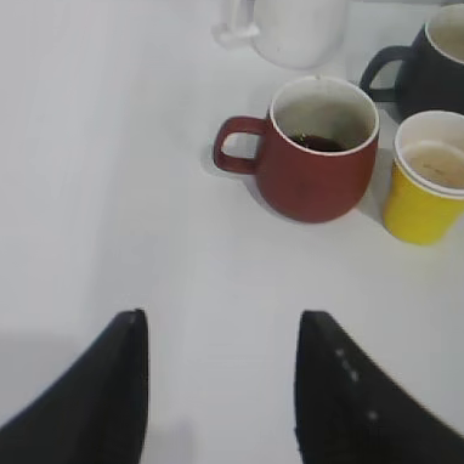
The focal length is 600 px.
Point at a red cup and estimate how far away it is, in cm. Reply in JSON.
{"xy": [311, 185], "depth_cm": 42.2}
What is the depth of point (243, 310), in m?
0.417
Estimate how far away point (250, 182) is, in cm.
48.6
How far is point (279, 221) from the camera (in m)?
0.464
